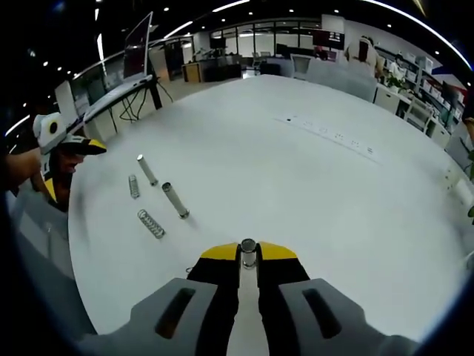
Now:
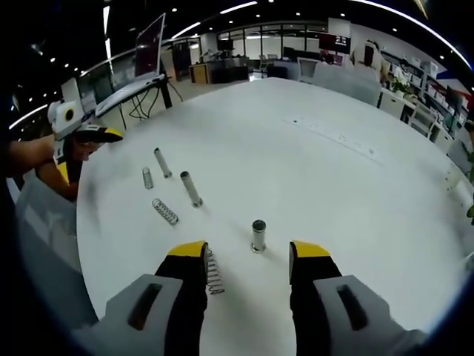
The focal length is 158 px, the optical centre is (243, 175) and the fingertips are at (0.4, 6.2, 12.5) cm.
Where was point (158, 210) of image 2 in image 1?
[143, 222]
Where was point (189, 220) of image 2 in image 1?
[175, 233]
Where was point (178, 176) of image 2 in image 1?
[161, 187]
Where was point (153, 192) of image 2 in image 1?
[139, 202]
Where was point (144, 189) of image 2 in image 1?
[131, 198]
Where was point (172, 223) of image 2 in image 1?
[158, 236]
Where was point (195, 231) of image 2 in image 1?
[182, 244]
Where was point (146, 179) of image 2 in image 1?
[132, 187]
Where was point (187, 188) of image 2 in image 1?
[171, 200]
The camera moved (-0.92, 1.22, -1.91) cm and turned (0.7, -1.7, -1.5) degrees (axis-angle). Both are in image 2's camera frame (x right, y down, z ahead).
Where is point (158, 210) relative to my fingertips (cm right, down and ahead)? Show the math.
In image 1: (143, 222)
Lens distortion: too large to triangulate
Estimated depth: about 20.7 cm
Right of the camera: about -12.8 cm
Down from the camera: about 5.3 cm
From the fingertips = (right, down, depth) - fingertips = (-12.8, 5.3, 20.7) - (0.4, 6.2, 12.5) = (-13.2, -0.9, 8.2) cm
Is that point where the fingertips would close? no
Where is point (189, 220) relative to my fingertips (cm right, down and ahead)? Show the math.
In image 1: (175, 233)
Lens distortion: too large to triangulate
Estimated depth: about 19.7 cm
Right of the camera: about -7.3 cm
Down from the camera: about 6.1 cm
From the fingertips = (right, down, depth) - fingertips = (-7.3, 6.1, 19.7) - (0.4, 6.2, 12.5) = (-7.7, -0.1, 7.2) cm
Is that point where the fingertips would close? no
